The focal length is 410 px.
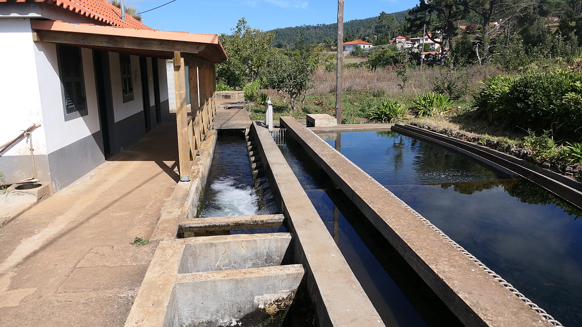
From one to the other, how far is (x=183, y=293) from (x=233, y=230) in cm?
207

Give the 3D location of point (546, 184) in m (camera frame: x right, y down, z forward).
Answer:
(4.64, 0.38, 7.51)

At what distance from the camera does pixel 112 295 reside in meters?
3.67

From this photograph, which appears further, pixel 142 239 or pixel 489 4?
pixel 489 4

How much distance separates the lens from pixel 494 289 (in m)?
3.40

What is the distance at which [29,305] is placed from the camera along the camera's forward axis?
3520mm

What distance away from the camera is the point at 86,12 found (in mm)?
6895

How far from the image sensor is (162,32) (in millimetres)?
6227

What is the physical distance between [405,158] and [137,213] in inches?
264

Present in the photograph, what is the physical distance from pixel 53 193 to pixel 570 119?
1092 cm

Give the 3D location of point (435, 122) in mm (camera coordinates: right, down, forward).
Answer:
(4995, -1406, 14266)

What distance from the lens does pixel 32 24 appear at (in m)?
5.82

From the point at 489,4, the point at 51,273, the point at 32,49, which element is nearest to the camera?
the point at 51,273

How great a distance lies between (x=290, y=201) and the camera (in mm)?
5723

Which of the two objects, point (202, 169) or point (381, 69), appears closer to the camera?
point (202, 169)

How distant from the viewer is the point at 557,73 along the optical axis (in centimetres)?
1147

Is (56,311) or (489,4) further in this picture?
(489,4)

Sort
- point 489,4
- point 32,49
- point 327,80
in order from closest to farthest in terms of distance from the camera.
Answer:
1. point 32,49
2. point 327,80
3. point 489,4

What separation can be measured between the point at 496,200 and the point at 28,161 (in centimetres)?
749

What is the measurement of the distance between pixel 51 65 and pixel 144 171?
8.09 feet

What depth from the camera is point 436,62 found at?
43312mm

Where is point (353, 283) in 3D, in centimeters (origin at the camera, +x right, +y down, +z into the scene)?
(54, 103, 355)

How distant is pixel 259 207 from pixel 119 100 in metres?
4.90
